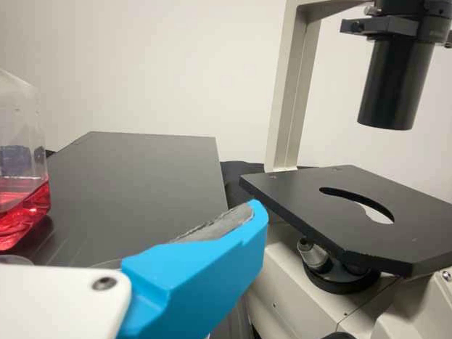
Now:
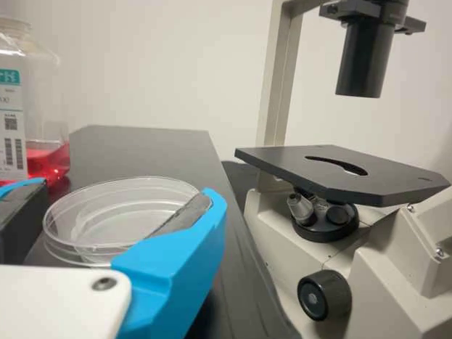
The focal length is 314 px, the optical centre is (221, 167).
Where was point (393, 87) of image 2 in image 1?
hidden
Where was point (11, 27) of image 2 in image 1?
out of view
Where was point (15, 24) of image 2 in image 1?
out of view
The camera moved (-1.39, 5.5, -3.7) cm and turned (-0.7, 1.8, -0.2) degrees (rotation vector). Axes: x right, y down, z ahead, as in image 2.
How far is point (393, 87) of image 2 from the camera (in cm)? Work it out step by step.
Match in image 1: hidden, so can't triangulate
Depth by eye ≈ 80.3 cm
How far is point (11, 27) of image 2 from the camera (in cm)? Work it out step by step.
Match in image 1: out of view, so can't triangulate
Depth by eye ≈ 25.3 cm
